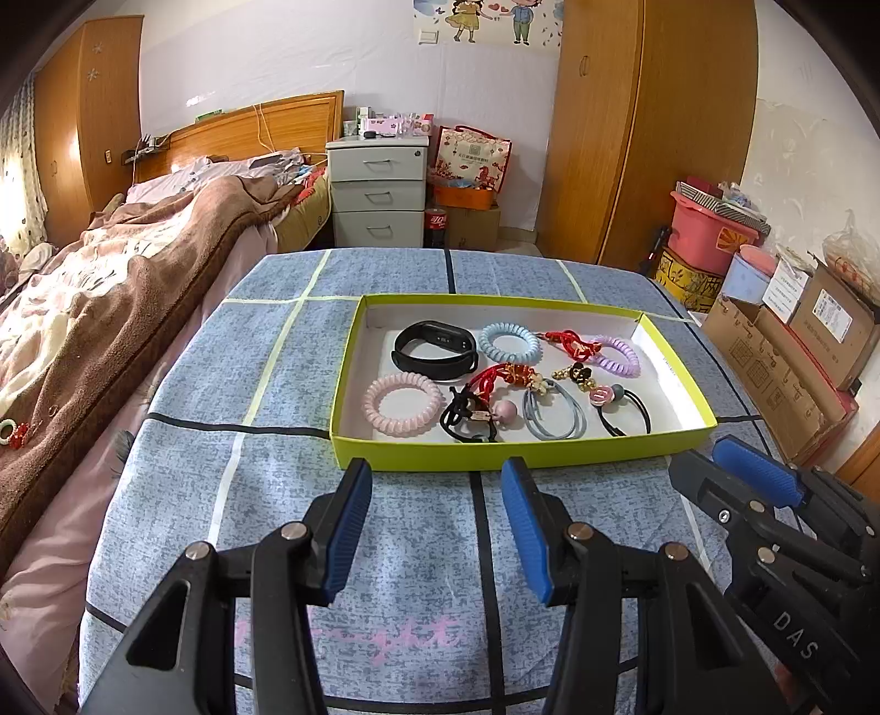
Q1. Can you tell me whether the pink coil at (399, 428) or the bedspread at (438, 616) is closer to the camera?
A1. bedspread

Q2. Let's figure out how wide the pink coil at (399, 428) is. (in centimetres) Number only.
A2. 5.3

